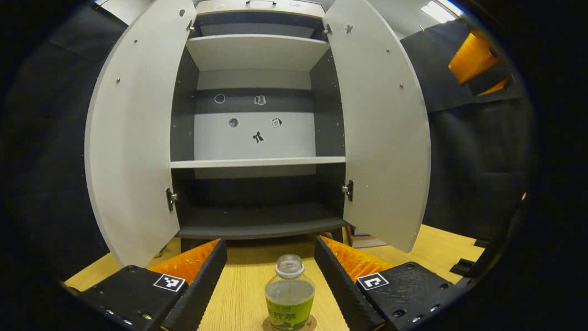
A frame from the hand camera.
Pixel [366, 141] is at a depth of 380 millimeters.
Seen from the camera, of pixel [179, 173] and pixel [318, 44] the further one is pixel [318, 44].
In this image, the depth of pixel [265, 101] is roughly 643 millimeters.
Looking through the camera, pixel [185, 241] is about 370 millimeters away.
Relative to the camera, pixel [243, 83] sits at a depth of 613 millimeters.
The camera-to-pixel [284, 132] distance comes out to 679 millimeters.
